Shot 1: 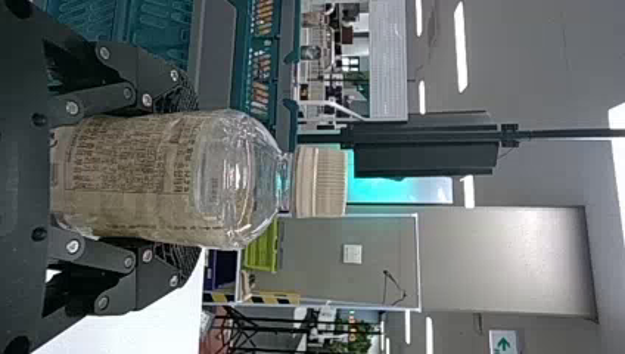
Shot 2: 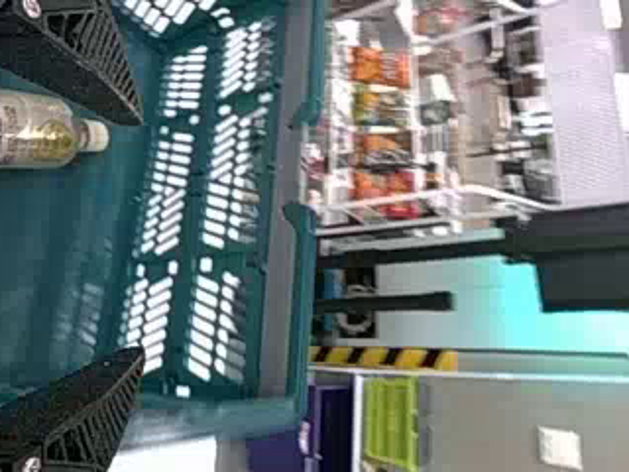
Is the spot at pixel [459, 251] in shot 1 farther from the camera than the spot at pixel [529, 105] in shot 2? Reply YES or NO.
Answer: NO
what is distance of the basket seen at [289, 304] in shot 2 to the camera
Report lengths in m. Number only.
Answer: 0.35
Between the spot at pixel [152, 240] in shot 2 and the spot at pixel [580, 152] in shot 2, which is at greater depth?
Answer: spot at pixel [580, 152] in shot 2
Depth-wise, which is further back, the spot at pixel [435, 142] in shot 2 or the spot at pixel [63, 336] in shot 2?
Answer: spot at pixel [435, 142] in shot 2
